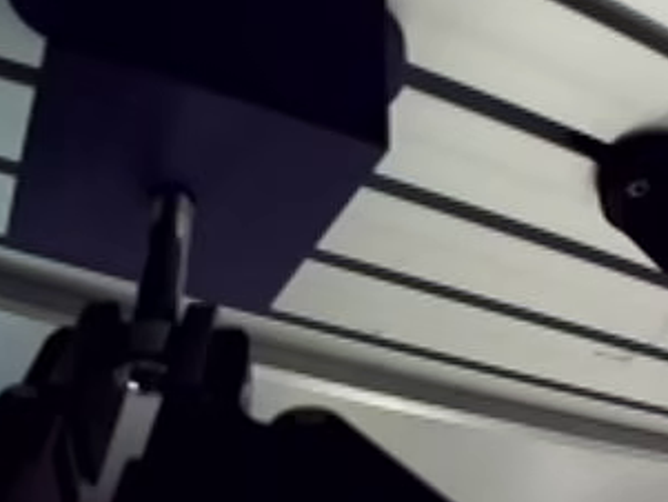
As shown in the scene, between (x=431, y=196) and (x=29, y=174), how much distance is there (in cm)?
16.0

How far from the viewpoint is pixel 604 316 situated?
1.195 feet

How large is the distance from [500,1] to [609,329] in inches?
7.64

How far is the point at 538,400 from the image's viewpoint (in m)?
0.436

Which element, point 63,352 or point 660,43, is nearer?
point 63,352

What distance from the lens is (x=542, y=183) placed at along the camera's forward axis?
0.294 meters

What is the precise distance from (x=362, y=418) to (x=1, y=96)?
0.253 metres

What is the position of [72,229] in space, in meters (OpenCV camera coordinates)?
(-0.065, -0.005, 0.205)

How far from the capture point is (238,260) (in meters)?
0.214

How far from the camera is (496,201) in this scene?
0.302 metres

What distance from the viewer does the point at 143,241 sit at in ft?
0.681

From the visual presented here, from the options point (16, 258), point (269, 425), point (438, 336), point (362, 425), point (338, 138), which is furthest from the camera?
point (362, 425)

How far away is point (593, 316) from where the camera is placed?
36.4cm

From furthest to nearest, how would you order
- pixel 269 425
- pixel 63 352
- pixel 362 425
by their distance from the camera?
pixel 362 425 → pixel 63 352 → pixel 269 425

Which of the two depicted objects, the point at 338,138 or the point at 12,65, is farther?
the point at 12,65

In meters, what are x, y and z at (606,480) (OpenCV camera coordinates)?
(0.171, 0.143, 0.498)

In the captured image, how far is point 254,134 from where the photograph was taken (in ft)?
0.583

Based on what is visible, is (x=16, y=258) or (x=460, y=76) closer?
(x=460, y=76)

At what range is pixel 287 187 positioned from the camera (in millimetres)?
191

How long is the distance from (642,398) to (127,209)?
329 millimetres

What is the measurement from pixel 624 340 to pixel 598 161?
0.136m

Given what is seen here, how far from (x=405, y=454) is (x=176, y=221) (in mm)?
314

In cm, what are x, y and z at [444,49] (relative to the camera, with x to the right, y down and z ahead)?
(3.3, -5.9, 24.6)
